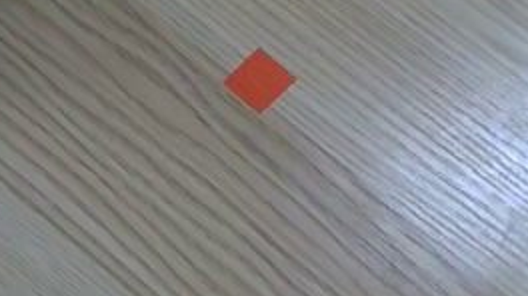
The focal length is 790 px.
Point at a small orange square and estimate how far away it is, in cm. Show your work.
Location: (261, 79)
Endpoints: (241, 99), (278, 62)
Size in pixels = √((278 - 241)² + (99 - 62)²) = 52 px
Physical size ≈ 2.0 cm
Depth = focal length · physical size / size in pixels = 790 · 2.0 / 52 = 30.4 cm
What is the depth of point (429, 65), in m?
0.320
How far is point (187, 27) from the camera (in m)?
0.309
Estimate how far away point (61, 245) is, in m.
0.270
